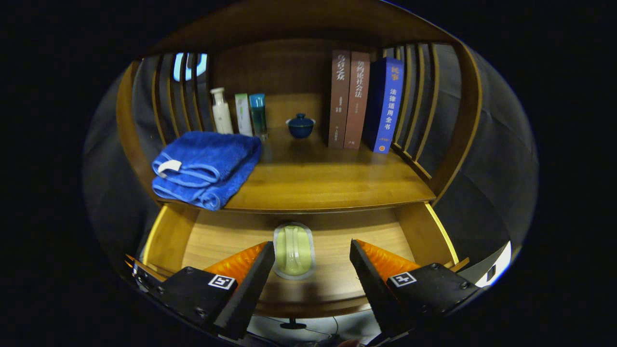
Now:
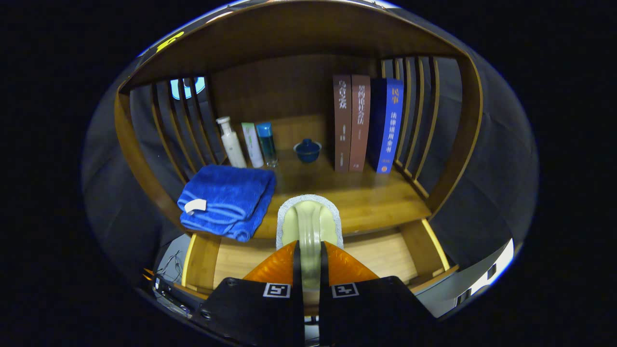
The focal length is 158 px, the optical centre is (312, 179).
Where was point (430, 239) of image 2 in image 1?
[436, 226]
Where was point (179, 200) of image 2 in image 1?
[154, 162]
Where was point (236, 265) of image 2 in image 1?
[209, 248]
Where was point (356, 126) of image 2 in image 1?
[353, 99]
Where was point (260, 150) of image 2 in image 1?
[250, 122]
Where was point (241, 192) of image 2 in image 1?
[220, 153]
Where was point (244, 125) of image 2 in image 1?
[237, 96]
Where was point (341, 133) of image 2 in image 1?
[337, 105]
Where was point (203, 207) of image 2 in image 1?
[176, 168]
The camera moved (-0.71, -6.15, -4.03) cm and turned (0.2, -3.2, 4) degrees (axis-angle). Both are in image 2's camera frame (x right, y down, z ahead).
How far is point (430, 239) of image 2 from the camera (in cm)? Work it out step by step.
In image 1: (436, 226)
Lens distortion: too large to triangulate
Depth ≈ 22.4 cm
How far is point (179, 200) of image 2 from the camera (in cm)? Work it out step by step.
In image 1: (154, 162)
Lens distortion: too large to triangulate
Depth ≈ 22.3 cm
